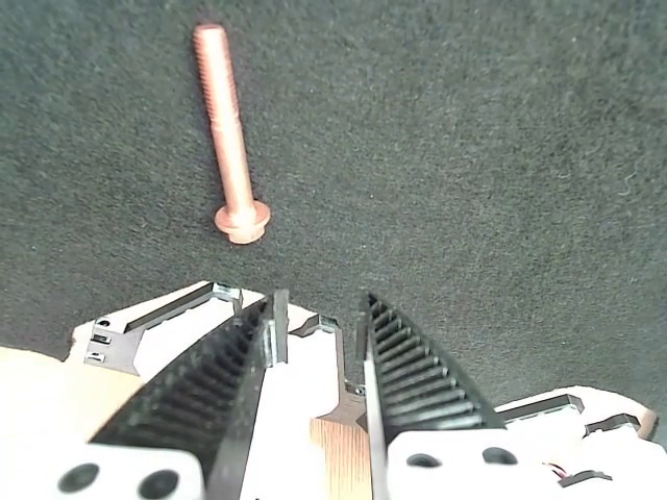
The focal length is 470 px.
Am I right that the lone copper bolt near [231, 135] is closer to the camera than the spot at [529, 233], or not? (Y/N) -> Y.
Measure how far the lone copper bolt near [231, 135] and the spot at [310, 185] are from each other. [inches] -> About 1.4 in.
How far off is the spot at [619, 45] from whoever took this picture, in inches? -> About 5.3 in.
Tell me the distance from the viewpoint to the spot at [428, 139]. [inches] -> About 6.2 in.
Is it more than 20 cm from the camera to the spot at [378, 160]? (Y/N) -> N.
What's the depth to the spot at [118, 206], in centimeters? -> About 18.8 cm.
